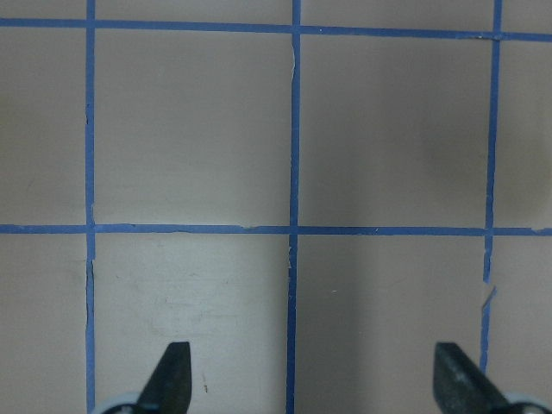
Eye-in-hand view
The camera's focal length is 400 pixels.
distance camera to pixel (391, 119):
48 centimeters
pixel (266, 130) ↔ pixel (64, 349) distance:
36 centimeters
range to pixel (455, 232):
49 centimeters
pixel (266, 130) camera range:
48 centimeters
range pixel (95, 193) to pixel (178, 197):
10 centimeters
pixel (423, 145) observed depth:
49 centimeters
